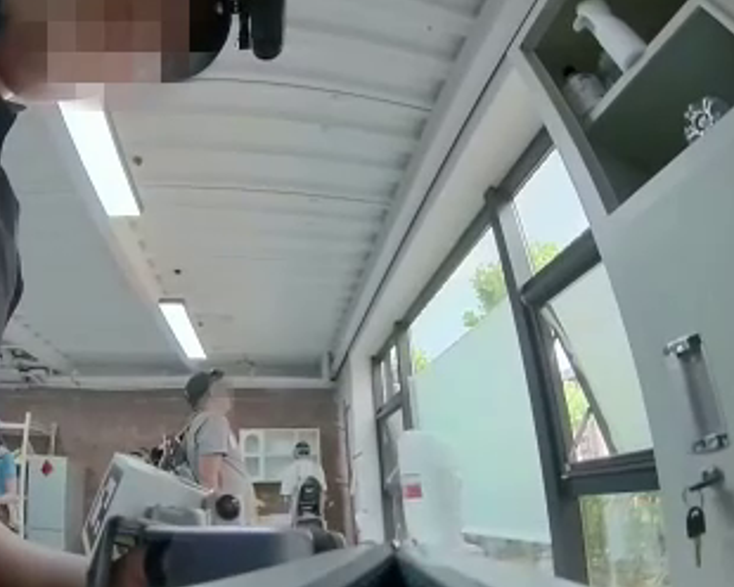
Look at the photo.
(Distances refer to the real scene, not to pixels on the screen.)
Judging from the image, how far is the point at x=233, y=301 from the point at x=505, y=533? Answer: 3.01 m
Work out how far the point at x=505, y=533 is from the camera's viewpoint. Answer: 1.53 m
Looking at this photo, what's the depth of the point at x=453, y=505? Answer: 1.20 m
